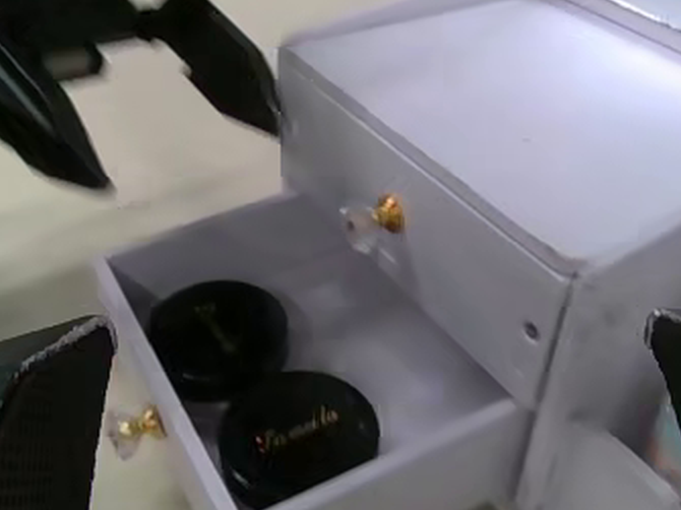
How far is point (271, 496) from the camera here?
249 millimetres

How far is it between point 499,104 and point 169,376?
0.480 feet

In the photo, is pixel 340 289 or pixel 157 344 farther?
pixel 340 289

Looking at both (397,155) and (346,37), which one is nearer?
(397,155)

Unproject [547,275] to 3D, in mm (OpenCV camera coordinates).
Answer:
(55, 5, 215)

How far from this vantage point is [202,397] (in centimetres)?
28.0

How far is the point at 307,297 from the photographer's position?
350mm

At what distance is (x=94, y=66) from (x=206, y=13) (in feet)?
0.155

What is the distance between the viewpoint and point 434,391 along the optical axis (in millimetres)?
309

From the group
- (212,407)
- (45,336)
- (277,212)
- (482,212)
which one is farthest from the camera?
(277,212)

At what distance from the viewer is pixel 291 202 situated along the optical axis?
33.8 centimetres

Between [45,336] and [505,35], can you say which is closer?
[45,336]

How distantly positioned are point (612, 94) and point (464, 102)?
2.08 inches

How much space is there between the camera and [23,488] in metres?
0.071

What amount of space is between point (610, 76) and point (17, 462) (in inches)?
10.58

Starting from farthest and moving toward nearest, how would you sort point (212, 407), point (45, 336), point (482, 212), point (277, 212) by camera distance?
point (277, 212), point (212, 407), point (482, 212), point (45, 336)

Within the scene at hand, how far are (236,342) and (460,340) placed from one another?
0.081m

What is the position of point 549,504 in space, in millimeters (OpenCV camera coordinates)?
(68, 82, 265)

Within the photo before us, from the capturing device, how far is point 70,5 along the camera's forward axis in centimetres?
27.5

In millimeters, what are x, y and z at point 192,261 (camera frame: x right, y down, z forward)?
(-60, 2, 325)

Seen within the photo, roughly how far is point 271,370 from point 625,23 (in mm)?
195

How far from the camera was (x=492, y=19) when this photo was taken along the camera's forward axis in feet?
1.089

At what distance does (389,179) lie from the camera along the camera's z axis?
0.269m
